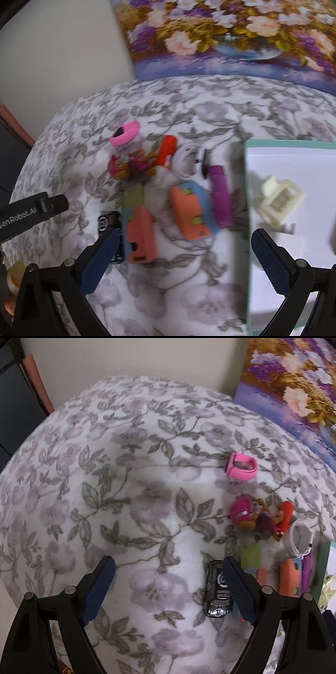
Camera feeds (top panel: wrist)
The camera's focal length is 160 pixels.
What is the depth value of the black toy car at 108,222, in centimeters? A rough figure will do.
18 cm or so.

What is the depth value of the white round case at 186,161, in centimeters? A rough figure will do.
23 cm or so.

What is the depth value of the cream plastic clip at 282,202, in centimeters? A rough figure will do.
13 cm or so.

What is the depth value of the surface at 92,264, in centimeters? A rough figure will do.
7 cm or so.

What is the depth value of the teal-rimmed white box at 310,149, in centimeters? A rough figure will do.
16 cm or so.

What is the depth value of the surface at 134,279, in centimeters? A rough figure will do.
16 cm or so.

